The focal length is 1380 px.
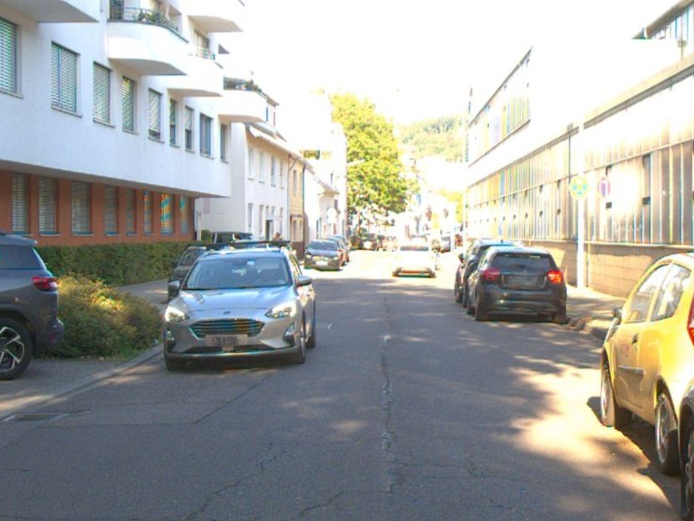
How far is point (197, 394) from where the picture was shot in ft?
49.0

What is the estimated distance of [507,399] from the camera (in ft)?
45.2

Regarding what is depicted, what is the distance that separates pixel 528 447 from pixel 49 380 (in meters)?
7.93

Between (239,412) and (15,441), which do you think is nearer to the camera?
(15,441)

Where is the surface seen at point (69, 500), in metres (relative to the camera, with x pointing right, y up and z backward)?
(-1.75, -1.44, -8.75)

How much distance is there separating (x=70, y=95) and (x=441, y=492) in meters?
28.4

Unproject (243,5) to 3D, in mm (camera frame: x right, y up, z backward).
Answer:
(-4098, 9571, -54375)

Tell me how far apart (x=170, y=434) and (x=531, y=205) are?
1710 inches

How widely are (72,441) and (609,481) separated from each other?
461 cm

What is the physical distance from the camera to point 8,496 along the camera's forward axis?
8848mm

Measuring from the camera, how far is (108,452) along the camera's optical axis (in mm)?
10702

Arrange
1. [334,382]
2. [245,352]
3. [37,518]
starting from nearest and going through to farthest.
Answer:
[37,518]
[334,382]
[245,352]

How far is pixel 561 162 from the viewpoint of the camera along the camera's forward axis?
44.7 m

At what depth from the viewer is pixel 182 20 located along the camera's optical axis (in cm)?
4974

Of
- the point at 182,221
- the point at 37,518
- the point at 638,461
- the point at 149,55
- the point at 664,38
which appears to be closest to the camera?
the point at 37,518

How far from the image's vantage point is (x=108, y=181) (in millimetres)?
40895

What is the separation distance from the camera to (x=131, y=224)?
48519 mm

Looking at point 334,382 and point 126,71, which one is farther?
point 126,71

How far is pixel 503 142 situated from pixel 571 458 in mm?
55919

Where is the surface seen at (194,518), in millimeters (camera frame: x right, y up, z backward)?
(-875, -1409, -7948)

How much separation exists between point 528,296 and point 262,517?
19.2 meters

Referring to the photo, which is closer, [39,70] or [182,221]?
[39,70]

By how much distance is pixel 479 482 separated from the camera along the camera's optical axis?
9.02 m
